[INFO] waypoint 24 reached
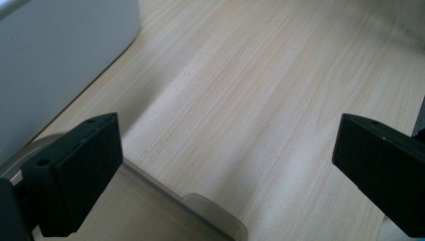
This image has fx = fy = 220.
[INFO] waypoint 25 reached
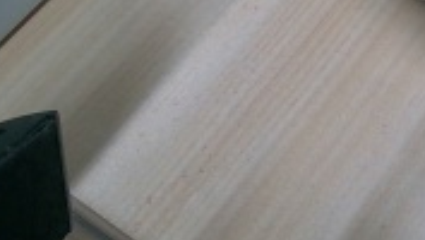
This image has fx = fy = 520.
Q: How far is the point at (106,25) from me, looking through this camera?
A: around 160 mm
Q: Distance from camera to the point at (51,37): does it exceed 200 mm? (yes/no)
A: no
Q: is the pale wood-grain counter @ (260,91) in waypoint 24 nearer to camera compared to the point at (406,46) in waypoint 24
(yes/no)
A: yes
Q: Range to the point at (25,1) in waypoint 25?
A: around 152 mm
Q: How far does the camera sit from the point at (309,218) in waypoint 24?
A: around 138 mm
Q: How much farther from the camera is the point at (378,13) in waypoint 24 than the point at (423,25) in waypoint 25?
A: 59 mm
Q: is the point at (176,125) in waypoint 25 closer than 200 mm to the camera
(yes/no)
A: yes
